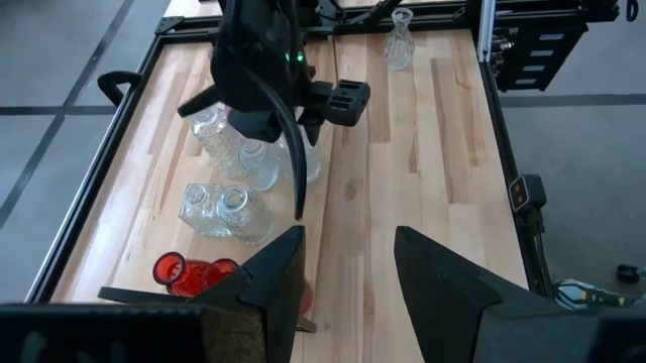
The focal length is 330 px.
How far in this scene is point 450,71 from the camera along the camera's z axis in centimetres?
66.1

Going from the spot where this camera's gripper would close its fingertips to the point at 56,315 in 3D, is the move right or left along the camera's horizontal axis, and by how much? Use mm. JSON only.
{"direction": "left", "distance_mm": 39}

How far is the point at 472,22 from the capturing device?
688 mm

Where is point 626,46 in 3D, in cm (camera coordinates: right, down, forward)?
(163.4, -74.7, 175.7)

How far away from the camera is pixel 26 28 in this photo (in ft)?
8.20

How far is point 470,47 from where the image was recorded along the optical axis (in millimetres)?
686

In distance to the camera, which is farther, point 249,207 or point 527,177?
point 527,177

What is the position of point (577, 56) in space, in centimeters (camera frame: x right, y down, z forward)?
(137.7, -69.5, 175.9)

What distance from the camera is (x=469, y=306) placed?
6.2 centimetres

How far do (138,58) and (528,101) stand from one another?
2.33 metres

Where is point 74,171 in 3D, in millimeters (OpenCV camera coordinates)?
(-1360, -68, 1752)

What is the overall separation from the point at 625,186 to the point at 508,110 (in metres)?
0.58

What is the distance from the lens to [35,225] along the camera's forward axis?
161.2 cm

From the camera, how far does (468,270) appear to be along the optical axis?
0.238 feet

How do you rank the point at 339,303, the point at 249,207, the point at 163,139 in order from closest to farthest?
the point at 249,207 → the point at 339,303 → the point at 163,139

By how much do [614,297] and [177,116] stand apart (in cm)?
146.2

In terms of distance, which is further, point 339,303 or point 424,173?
point 424,173

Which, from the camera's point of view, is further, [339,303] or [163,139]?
[163,139]

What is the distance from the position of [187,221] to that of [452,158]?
434 mm

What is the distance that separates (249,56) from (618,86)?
211.4 cm

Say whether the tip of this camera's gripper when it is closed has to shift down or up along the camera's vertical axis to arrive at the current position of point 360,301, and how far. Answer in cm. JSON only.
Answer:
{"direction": "down", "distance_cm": 14.9}

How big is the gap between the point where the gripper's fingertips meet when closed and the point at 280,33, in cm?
22.9

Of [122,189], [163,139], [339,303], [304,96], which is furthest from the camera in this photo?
[163,139]

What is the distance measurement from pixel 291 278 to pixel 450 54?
726mm

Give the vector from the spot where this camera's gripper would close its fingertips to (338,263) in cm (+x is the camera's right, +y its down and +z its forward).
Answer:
(1.0, 10.1, 38.6)

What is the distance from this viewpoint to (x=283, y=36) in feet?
0.93

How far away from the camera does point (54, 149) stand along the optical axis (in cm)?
184.7
